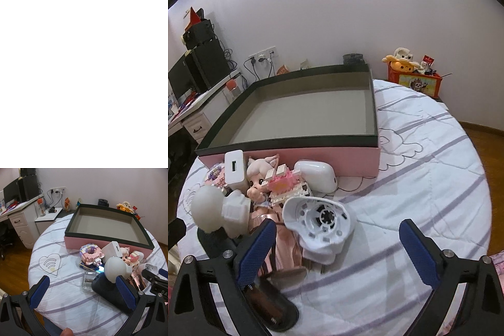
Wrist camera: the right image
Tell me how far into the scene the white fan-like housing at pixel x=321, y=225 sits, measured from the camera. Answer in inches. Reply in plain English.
Around 5.1 in.

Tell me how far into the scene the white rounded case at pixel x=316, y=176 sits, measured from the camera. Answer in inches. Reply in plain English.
Around 6.0 in.

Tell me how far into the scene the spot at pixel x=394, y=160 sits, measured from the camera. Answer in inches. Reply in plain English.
Around 7.4 in.

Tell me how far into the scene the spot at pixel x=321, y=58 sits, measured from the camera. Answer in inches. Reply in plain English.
Around 37.0 in.

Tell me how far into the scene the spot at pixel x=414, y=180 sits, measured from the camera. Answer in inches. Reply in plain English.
Around 6.5 in.

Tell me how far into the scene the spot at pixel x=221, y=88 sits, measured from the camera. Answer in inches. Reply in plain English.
Around 32.2 in.

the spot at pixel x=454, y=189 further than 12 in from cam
No

